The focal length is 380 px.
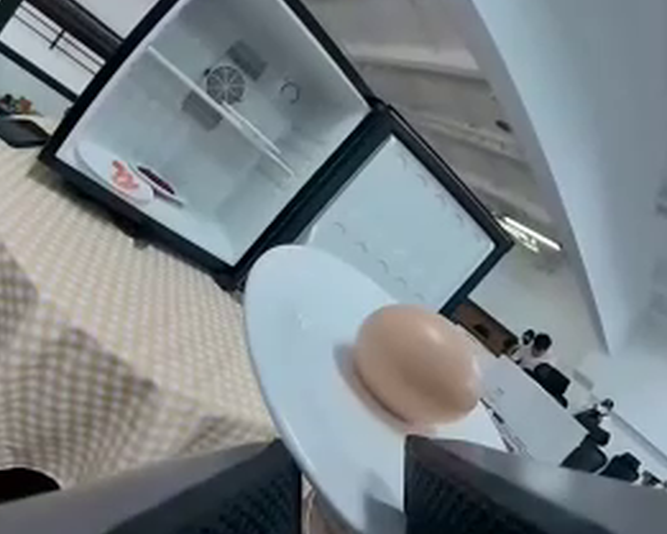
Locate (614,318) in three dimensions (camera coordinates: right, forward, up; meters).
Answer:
(3.638, 4.323, -0.707)

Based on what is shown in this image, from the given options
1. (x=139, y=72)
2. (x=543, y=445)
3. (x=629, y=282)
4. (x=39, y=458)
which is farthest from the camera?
(x=629, y=282)

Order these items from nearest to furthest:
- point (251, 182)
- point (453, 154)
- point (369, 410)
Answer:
point (369, 410), point (251, 182), point (453, 154)

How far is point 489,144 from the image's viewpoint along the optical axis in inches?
177.45

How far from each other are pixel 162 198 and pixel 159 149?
0.422ft

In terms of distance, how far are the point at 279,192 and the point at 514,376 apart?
1.64 meters

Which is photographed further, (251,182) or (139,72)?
(251,182)

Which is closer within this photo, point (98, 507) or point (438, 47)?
point (98, 507)

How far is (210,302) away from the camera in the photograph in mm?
667

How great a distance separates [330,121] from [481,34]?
4.809 ft

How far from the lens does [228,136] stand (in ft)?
2.69

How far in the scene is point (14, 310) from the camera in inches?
14.65

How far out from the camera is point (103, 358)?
1.289 feet

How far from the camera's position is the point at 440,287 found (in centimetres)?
82.0

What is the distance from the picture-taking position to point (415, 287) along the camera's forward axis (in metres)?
0.81

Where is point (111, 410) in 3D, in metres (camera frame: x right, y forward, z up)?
(-0.265, 0.416, -0.173)

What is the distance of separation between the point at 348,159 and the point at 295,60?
0.25 meters

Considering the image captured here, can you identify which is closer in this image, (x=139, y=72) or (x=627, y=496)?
(x=627, y=496)

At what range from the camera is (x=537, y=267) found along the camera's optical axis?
5649mm

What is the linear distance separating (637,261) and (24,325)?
207.37 inches

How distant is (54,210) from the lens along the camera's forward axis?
509 millimetres

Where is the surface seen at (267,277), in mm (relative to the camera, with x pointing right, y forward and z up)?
(-23, 131, -4)

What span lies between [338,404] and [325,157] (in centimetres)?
65.9
